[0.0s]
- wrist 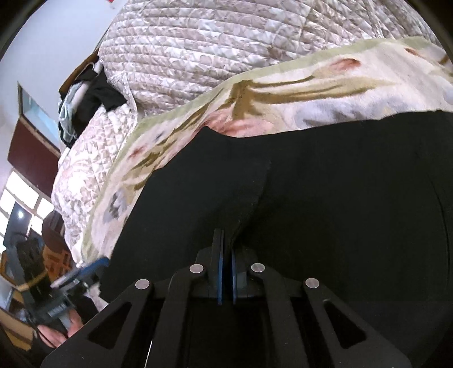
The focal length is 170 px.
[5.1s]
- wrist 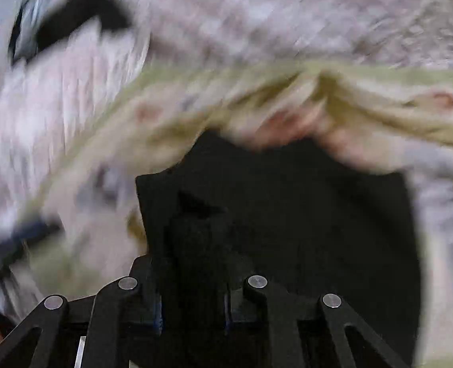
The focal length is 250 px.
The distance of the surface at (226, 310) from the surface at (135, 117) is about 0.383 meters.
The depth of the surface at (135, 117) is 0.384 meters.
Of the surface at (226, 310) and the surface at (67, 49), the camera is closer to the surface at (226, 310).
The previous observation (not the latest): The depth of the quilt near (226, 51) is 0.333 meters.
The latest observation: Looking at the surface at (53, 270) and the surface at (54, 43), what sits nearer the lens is the surface at (53, 270).
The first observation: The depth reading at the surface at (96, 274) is 0.161 meters.
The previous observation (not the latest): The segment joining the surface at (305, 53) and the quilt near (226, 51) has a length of 0.192 meters.
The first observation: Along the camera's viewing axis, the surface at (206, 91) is 0.430 meters out.
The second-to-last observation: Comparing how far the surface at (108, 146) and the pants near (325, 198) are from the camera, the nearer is the pants near (325, 198).
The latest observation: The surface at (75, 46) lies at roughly 0.378 meters from the camera.
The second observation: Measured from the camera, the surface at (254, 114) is 0.322 meters away.
